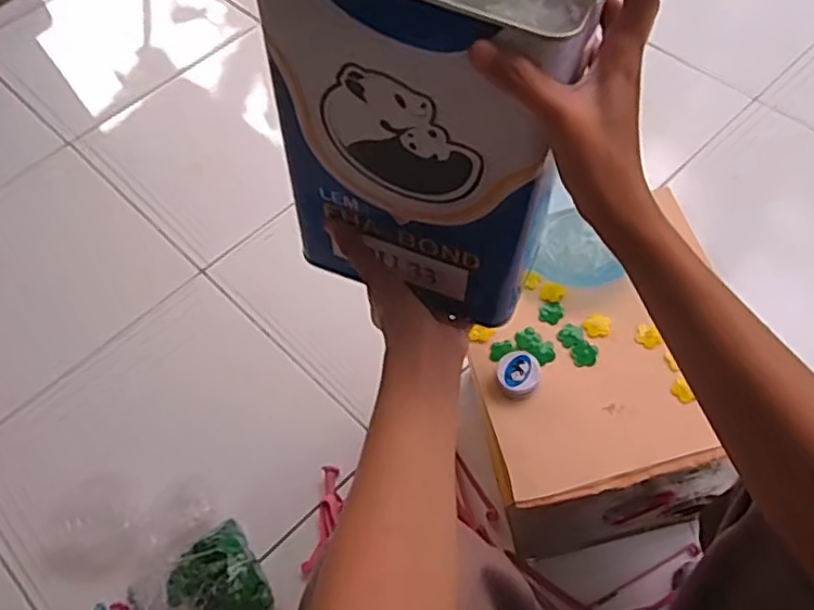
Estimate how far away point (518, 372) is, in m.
0.579
